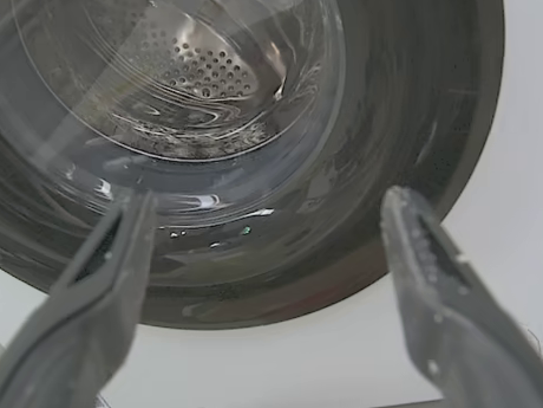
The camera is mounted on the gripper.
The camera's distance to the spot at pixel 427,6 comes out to 35.0 centimeters.
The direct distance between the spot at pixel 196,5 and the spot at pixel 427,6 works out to 18.1 centimeters.
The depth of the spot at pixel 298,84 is 45.7 centimeters.
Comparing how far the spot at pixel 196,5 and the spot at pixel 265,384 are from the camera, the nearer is the spot at pixel 196,5.
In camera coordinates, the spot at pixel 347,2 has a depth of 37.3 centimeters.
